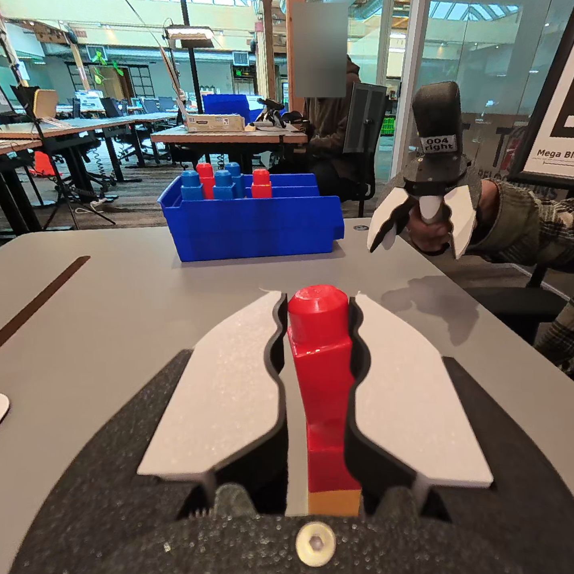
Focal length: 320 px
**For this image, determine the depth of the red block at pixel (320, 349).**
It's roughly 13.5 centimetres from the lens.

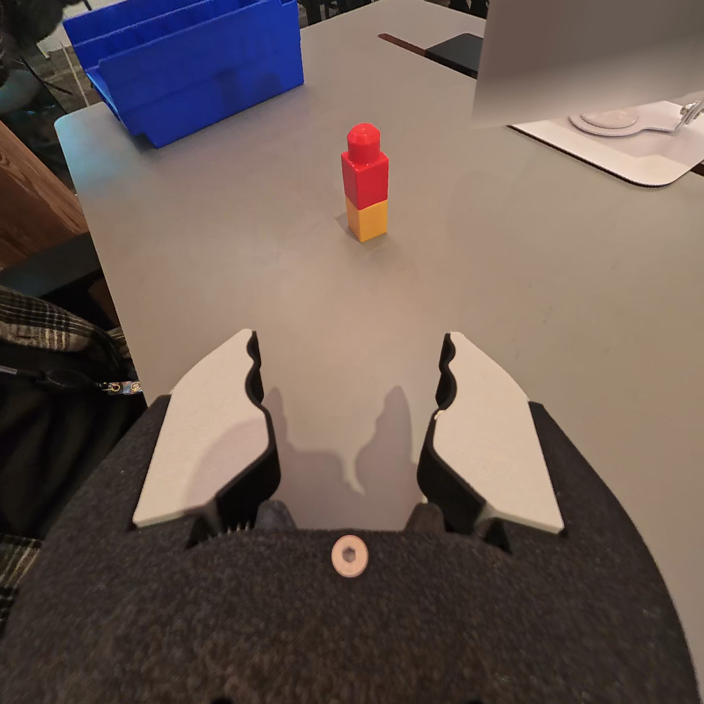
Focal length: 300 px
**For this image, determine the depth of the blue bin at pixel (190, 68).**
It's roughly 39.0 centimetres from the lens.

